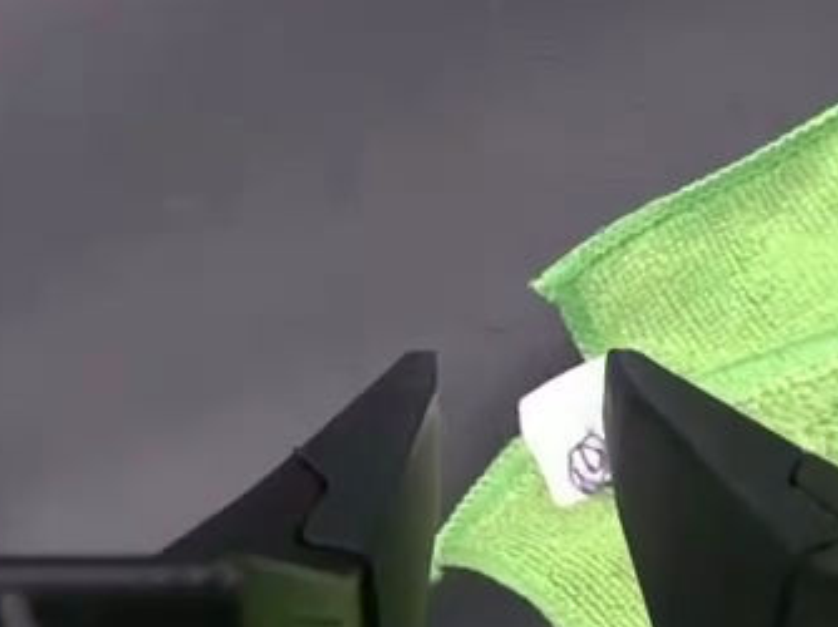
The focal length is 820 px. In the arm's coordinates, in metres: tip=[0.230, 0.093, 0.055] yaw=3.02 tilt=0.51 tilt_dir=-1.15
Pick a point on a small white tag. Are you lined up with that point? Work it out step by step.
Small white tag: at (585, 477)
Going straight down, the gripper lands at: (583, 368)
Offset right in the picture ~ 0.004 m
Offset up in the picture ~ -0.017 m
Picture right, in the arm's axes = (cos(yaw), sin(yaw)) = (cos(3.02), sin(3.02)) = (-0.993, 0.121)
Picture up, in the arm's axes = (-sin(yaw), cos(yaw)) = (-0.121, -0.993)
Move = offset right * picture right + offset up * picture up = 0.004 * (-0.993, 0.121) + (-0.017) * (-0.121, -0.993) = (-0.002, 0.017) m
Target = tip + move = (0.230, 0.093) + (-0.002, 0.017) = (0.228, 0.110) m
Distance to move = sqrt((-0.002)**2 + 0.017**2) = 0.017 m
Lined up (within 0.02 m)? 0.017 < 0.02, so yes
